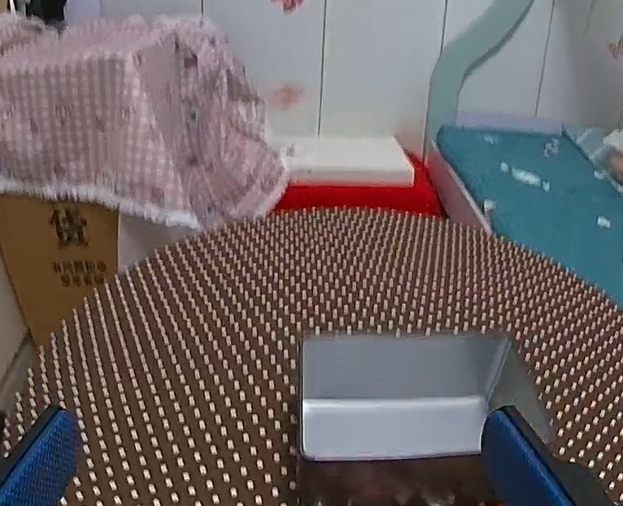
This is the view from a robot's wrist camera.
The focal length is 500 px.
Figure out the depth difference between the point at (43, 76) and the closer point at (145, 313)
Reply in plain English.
Roughly 44.1 centimeters farther from the camera.
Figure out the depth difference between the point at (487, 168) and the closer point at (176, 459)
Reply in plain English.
Roughly 111.6 centimeters farther from the camera.
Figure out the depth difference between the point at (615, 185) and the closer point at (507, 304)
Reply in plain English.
Roughly 94.6 centimeters farther from the camera.
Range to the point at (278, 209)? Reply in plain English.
Maybe 146.3 centimeters.
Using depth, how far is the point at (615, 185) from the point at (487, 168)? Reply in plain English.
Straight line: 46.1 centimeters.
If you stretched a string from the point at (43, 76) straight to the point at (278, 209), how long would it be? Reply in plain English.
It's about 78.1 centimeters.
